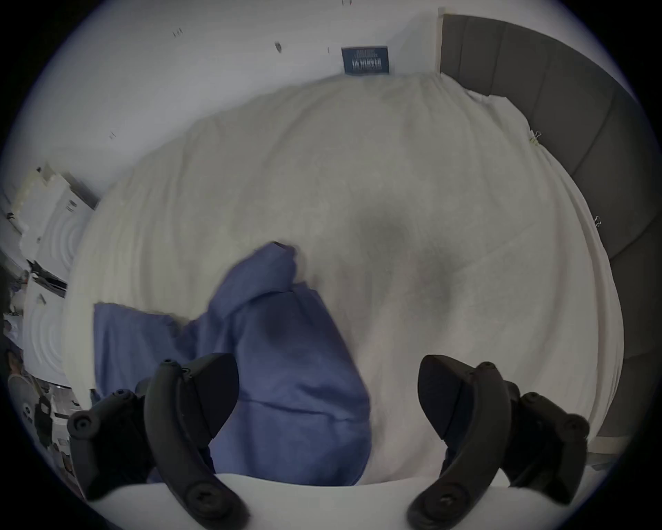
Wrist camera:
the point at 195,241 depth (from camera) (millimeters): 216
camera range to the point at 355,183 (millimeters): 202
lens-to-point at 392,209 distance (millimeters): 179
